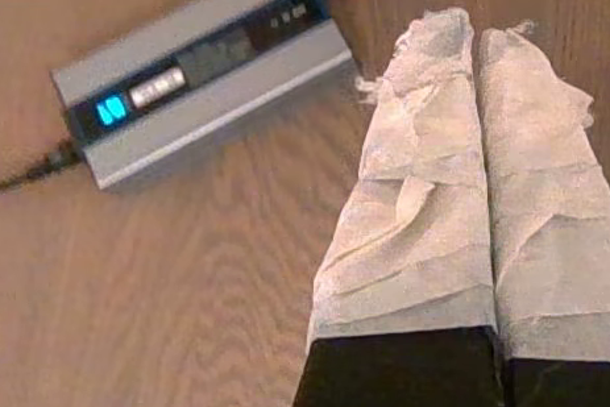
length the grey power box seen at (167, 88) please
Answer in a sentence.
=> The longest visible dimension of the grey power box seen at (167, 88) is 8.5in.
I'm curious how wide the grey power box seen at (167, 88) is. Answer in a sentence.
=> A gripper closing on the grey power box seen at (167, 88) needs an opening of about 4.2in.
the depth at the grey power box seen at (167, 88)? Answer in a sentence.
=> The grey power box seen at (167, 88) has a depth from the camera of 25.8in.
